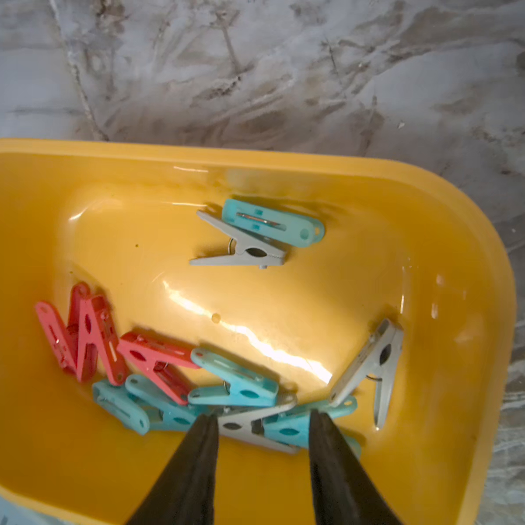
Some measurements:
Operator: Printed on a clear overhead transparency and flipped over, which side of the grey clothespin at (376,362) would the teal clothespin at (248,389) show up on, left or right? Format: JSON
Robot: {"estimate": "right"}
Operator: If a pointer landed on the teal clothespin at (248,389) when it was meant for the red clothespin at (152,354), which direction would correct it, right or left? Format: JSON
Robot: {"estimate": "left"}
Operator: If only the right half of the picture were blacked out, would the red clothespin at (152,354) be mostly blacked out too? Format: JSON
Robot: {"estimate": "no"}
